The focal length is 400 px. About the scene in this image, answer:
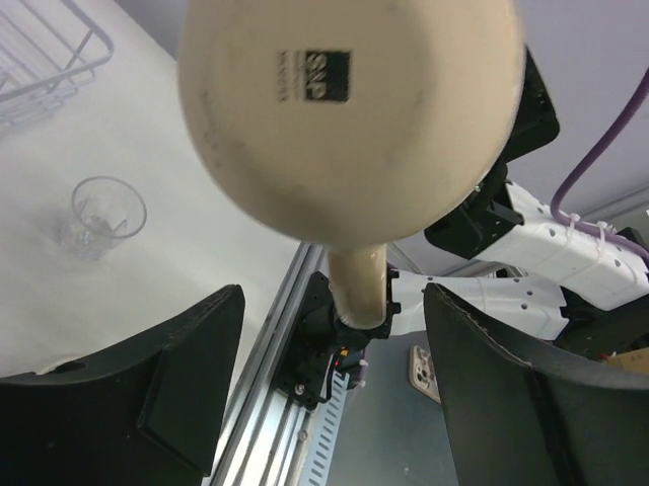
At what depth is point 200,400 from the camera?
0.338ft

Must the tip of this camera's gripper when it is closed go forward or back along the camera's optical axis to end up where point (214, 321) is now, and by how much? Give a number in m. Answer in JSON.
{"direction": "back", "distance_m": 0.035}

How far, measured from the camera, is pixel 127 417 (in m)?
0.068

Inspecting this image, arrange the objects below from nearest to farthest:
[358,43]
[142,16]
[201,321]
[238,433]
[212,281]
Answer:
1. [358,43]
2. [201,321]
3. [238,433]
4. [212,281]
5. [142,16]

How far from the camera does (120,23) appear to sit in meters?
0.553

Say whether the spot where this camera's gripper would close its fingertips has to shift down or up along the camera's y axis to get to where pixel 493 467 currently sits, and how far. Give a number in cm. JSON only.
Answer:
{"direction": "down", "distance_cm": 2.9}

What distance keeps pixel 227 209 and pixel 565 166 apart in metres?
0.547

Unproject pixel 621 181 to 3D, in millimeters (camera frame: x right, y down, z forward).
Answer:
(475, -101, 638)

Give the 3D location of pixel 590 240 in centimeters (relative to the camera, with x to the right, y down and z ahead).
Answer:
(24.0, -0.3, 36.0)

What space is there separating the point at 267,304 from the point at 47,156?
0.974ft

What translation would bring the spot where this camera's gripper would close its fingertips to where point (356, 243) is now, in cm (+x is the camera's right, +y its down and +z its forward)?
(0.6, -1.9, -4.0)

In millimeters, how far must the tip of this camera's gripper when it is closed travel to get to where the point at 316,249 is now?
502

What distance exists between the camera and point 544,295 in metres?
0.438

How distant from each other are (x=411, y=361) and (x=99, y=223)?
52.5 cm

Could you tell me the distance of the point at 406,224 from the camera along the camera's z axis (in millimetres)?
102

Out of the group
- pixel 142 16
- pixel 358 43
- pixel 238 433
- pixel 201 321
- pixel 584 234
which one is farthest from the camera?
pixel 142 16

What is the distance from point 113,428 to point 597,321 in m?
0.471

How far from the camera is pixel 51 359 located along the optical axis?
0.334m

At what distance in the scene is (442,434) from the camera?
2.218 feet

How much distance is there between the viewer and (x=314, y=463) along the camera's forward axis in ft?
1.547

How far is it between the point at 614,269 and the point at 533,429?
0.376 m

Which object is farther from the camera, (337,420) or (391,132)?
(337,420)

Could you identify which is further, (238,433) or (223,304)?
(238,433)

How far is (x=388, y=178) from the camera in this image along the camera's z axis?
0.093 metres

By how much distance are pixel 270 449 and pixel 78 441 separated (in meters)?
0.434

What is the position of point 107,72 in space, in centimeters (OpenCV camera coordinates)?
(-28.4, -22.0, 50.2)
